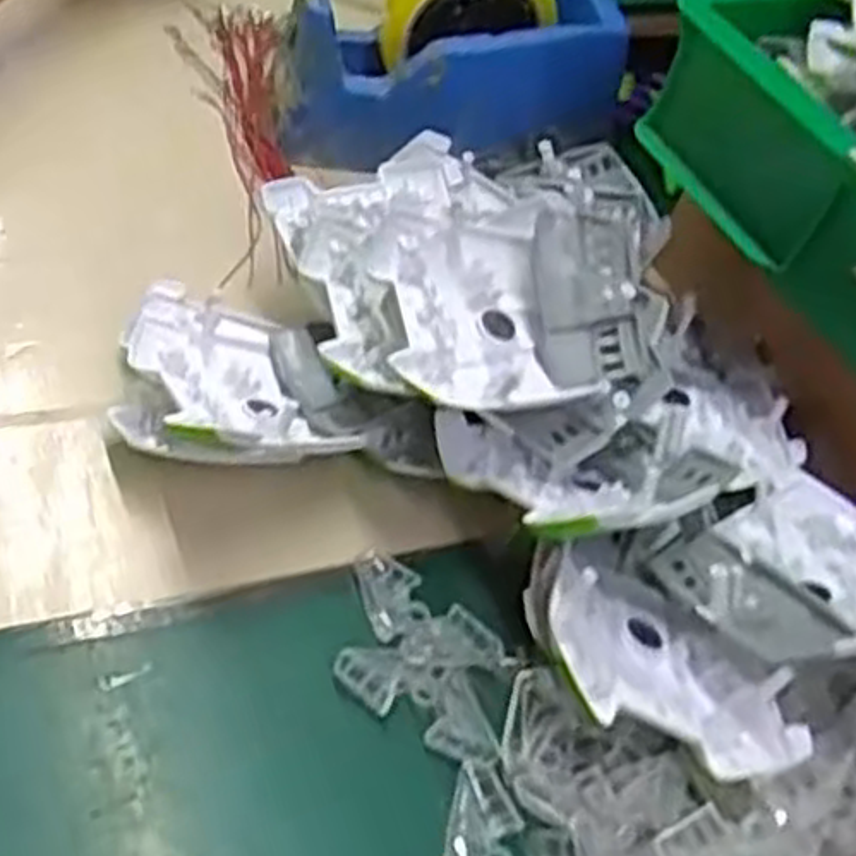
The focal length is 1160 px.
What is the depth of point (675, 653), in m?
0.41
